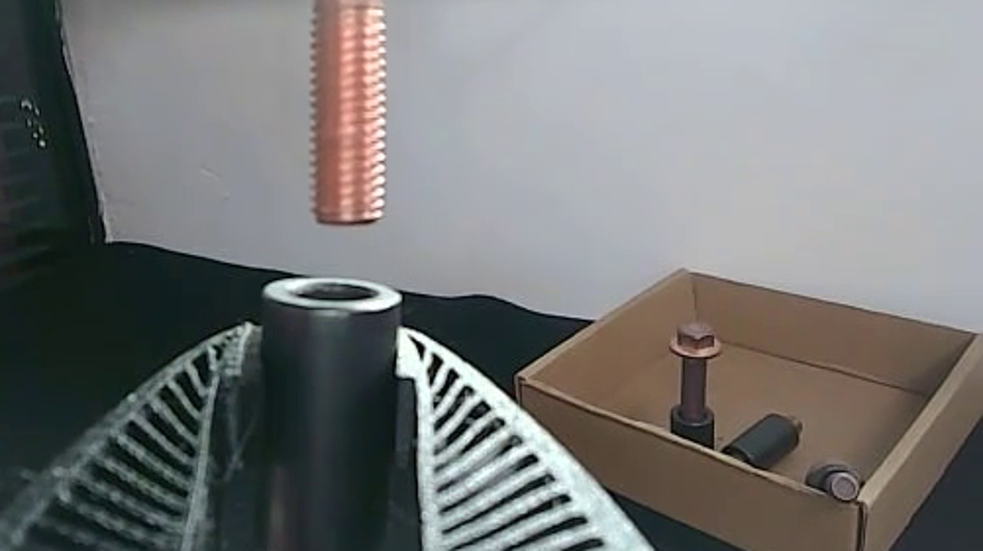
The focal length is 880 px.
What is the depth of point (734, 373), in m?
0.51
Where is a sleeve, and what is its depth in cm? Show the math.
Position in the image: (332, 432)
Edges: (263, 422), (395, 422)
Apparent size = 395 − 263 = 132 px
Real size ≈ 1.9 cm
Distance = focal length × real size / apparent size = 880 × 1.9 / 132 = 12.7 cm
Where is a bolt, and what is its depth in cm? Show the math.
Position in the image: (350, 40)
Edges: (312, 34), (385, 34)
Apparent size = 385 − 312 = 73 px
Real size ≈ 1.0 cm
Distance = focal length × real size / apparent size = 880 × 1.0 / 73 = 12.1 cm
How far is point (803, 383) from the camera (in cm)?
49.6
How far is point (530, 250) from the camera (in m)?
0.66
